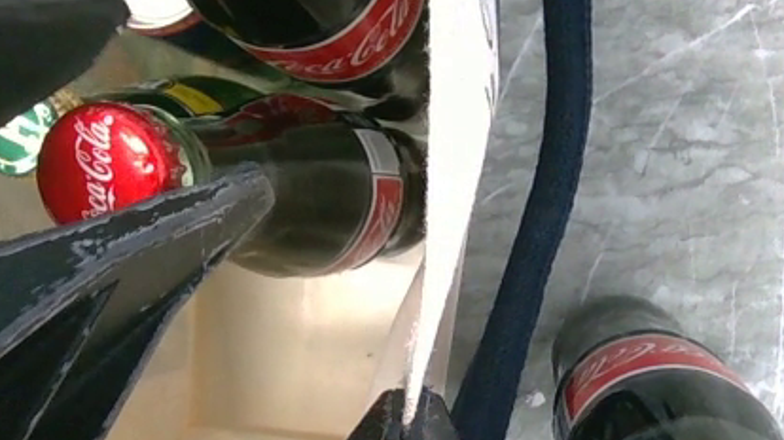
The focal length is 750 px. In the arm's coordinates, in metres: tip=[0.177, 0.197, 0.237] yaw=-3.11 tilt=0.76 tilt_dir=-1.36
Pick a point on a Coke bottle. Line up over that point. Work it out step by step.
Coke bottle: pixel (349, 186)
Spot straight below the gripper: (507, 296)
Offset right in the image ≈ -0.032 m
Offset up in the image ≈ 0.047 m
Image right, in the arm's axes = (cos(yaw), sin(yaw)) = (cos(-3.11), sin(-3.11)) = (-1.000, -0.032)
Image up, in the arm's axes = (-sin(yaw), cos(yaw)) = (0.032, -1.000)
Move = offset right * image right + offset up * image up = -0.032 * (-1.000, -0.032) + 0.047 * (0.032, -1.000) = (0.034, -0.046) m
Goal = tip + move = (0.177, 0.197) + (0.034, -0.046) = (0.211, 0.151) m
Distance to move = sqrt(0.034^2 + (-0.046)^2) = 0.057 m
Lined up before the move (within 0.02 m)? 0.057 >= 0.02, so no
